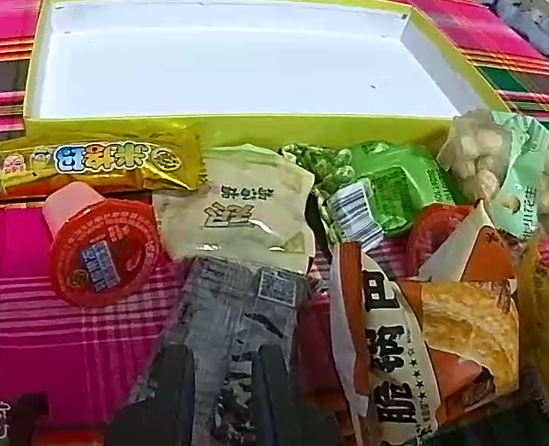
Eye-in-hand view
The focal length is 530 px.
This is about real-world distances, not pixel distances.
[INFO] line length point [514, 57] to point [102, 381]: 47 cm
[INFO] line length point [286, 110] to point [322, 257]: 10 cm
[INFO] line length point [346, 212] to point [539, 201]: 10 cm
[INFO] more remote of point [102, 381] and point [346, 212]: point [346, 212]
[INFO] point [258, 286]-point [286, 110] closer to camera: point [258, 286]
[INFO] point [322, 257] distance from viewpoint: 24 cm
